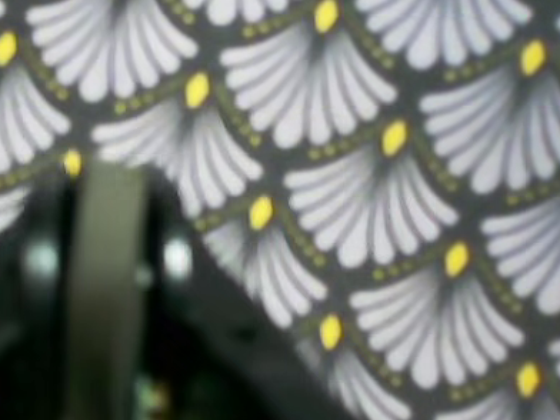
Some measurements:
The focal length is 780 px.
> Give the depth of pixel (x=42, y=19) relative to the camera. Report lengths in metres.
0.150 m.
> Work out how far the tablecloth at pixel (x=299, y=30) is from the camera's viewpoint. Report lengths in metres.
0.158 m.
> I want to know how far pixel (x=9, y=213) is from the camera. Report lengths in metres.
0.150 m.
